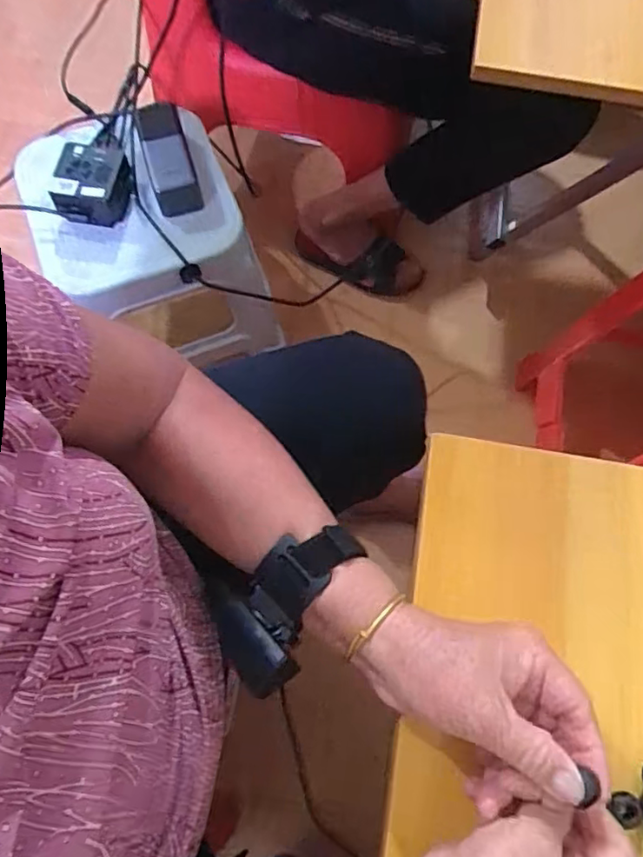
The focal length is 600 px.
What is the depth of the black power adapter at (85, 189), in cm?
72.7
